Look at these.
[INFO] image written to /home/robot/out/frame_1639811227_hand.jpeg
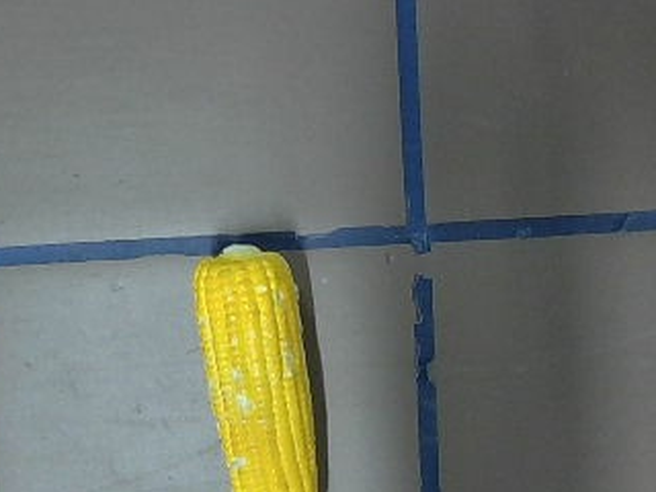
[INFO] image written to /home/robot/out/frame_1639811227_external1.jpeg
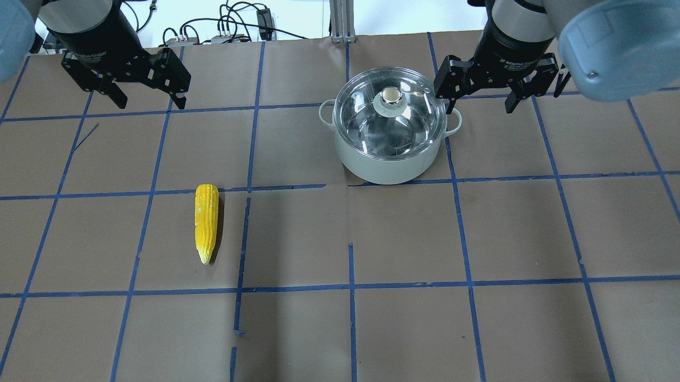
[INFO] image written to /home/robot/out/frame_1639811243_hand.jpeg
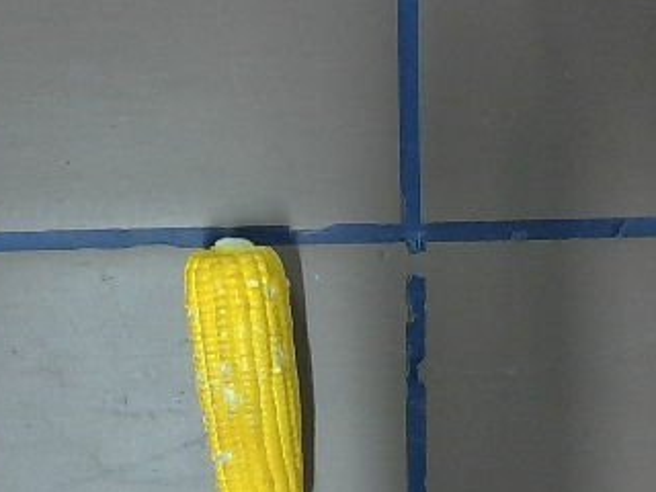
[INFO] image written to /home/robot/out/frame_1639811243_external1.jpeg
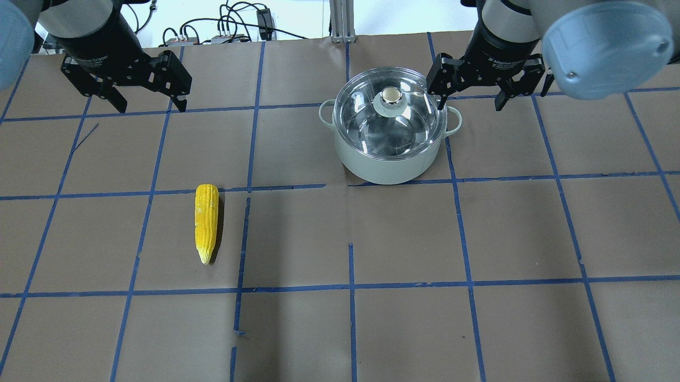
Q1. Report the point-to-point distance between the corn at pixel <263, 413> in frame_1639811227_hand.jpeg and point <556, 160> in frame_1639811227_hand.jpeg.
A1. around 0.194 meters

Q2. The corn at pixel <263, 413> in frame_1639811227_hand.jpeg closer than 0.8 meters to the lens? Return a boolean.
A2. true

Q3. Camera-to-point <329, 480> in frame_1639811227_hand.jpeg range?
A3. around 0.508 meters

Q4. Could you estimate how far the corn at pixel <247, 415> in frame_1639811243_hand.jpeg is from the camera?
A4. around 0.450 meters

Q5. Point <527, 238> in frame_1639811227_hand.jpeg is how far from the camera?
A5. around 0.493 meters

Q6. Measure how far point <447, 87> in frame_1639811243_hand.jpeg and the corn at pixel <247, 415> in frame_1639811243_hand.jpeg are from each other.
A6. around 0.189 meters

